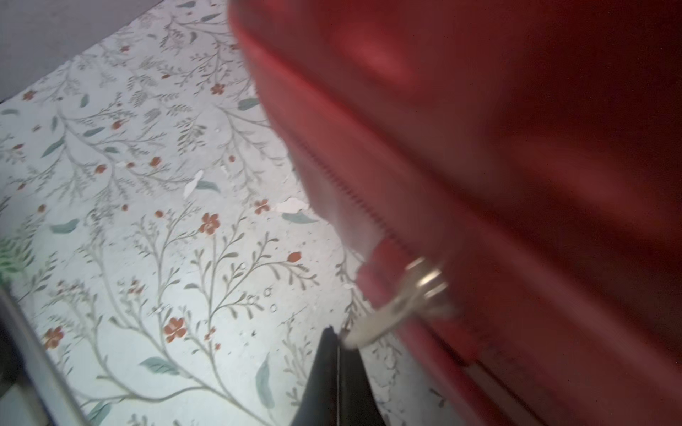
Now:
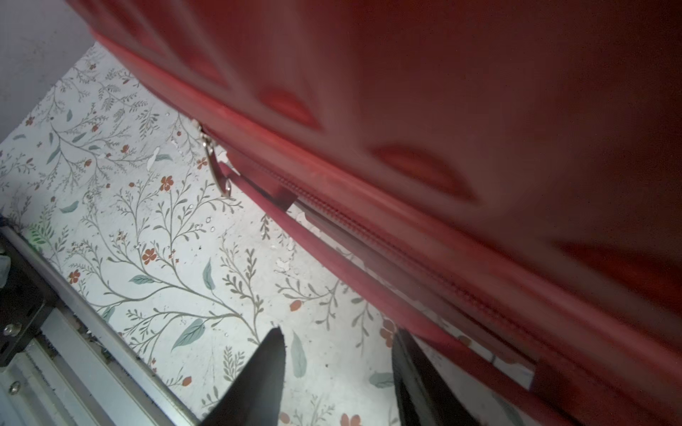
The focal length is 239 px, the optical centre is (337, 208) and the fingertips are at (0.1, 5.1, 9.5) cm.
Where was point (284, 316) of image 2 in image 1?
out of view
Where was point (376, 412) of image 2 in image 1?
out of view
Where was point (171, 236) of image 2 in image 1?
[211, 306]
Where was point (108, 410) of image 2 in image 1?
out of view
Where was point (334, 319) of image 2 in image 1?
out of view
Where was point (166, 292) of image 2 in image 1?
[196, 397]
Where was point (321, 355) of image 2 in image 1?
out of view
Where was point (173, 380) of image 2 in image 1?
out of view
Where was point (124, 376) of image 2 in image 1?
out of view
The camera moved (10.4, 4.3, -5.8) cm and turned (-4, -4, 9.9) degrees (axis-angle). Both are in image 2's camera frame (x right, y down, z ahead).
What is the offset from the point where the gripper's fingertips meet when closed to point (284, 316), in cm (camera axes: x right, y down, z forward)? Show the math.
Same point in image 1: out of view, so can't triangulate
Estimated depth ≈ 19.8 cm
Right of the camera ≈ -4.4 cm
Down from the camera ≈ 8.3 cm
Offset = (right, down, depth) - fingertips = (-4.4, 8.3, 19.8) - (0.1, 5.1, 9.5) = (-4.5, 3.2, 10.3) cm
Would closing now pinch that exact spot? no
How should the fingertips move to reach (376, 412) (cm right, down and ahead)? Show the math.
Same point in image 1: out of view, so can't triangulate
Estimated depth ≈ 16.4 cm
Right of the camera ≈ 2.7 cm
Down from the camera ≈ 13.1 cm
Offset = (right, down, depth) - fingertips = (2.7, 13.1, 16.4) - (0.1, 5.1, 9.5) = (2.6, 8.0, 6.9) cm
Would closing now pinch that exact spot? no
